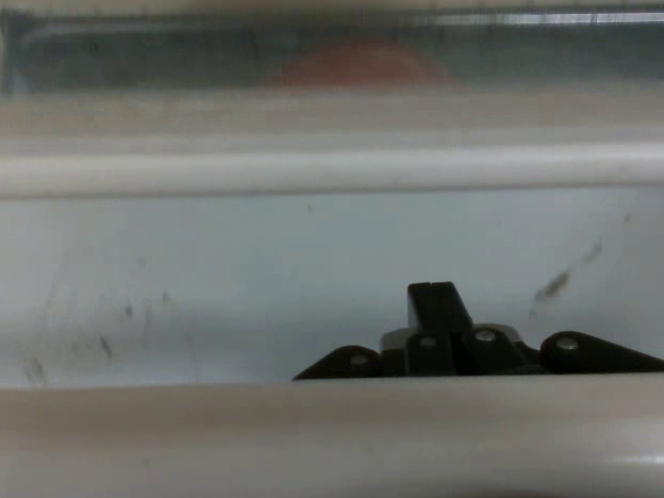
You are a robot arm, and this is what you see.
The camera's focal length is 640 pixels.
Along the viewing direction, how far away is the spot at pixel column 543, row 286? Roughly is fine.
0.26 m, roughly.
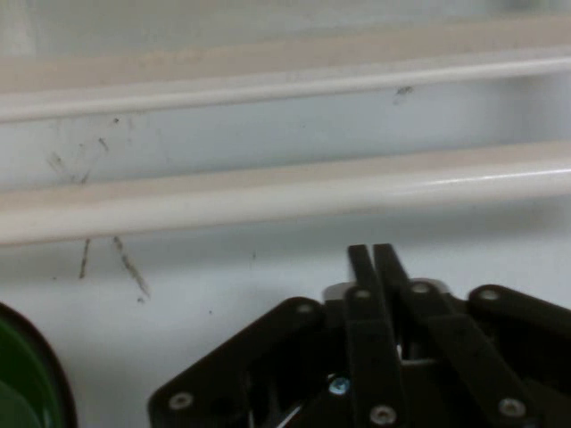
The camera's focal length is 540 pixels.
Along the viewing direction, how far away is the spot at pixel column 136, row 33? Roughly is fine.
0.35 m, roughly.
